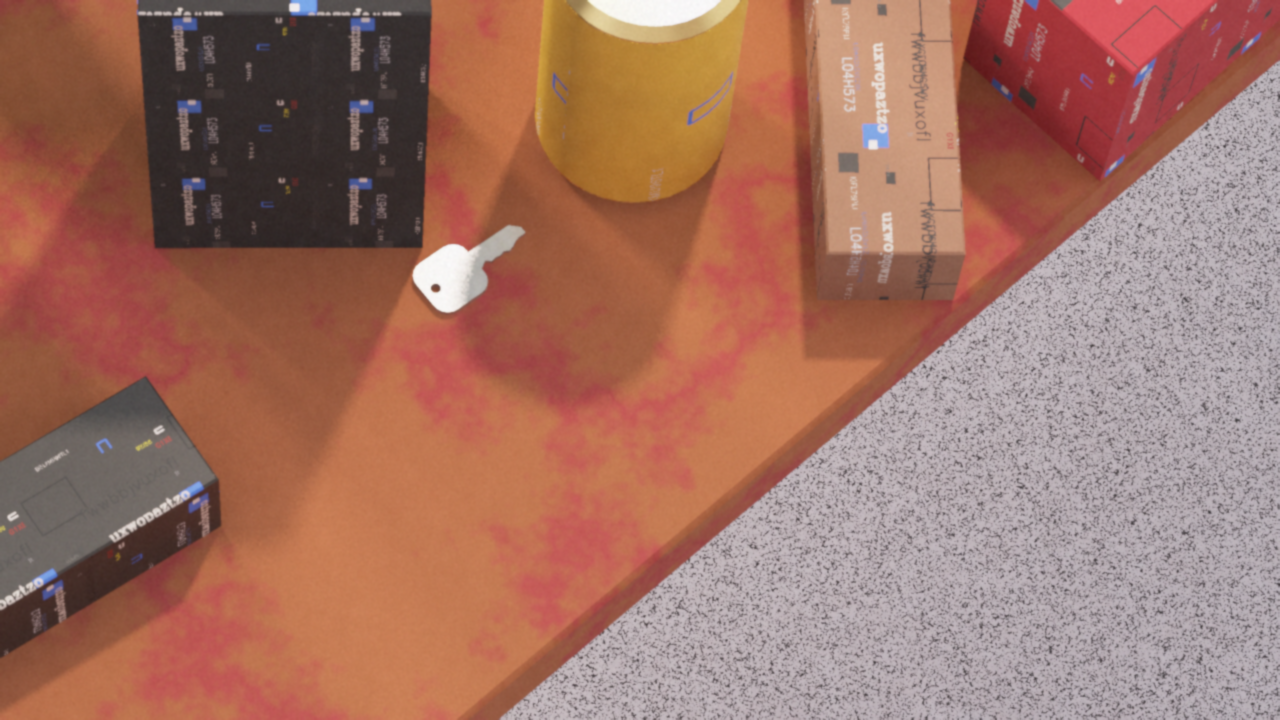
Which one is farther, camera-wise: the spot at x=1161, y=175 or the box at x=286, y=121? The spot at x=1161, y=175 lies farther out.
For this image, determine the depth of the spot at x=277, y=242. 1.64 metres from the camera.
From this vantage point, how far off is the key at x=462, y=271? Roughly 1.64 metres.
Now find how far the key at x=462, y=271 is from the spot at x=518, y=289. Looks like 0.02 metres.
Find the distance between the spot at x=151, y=688 and the camera. Around 1.58 metres.
What's the distance to the spot at x=518, y=289 from the camera position? The spot at x=518, y=289 sits about 1.64 metres away.
What's the camera depth reading for the spot at x=216, y=519? Roughly 1.59 metres from the viewpoint.
From this vantage point, how far off is the spot at x=1008, y=502? That's 2.44 metres.
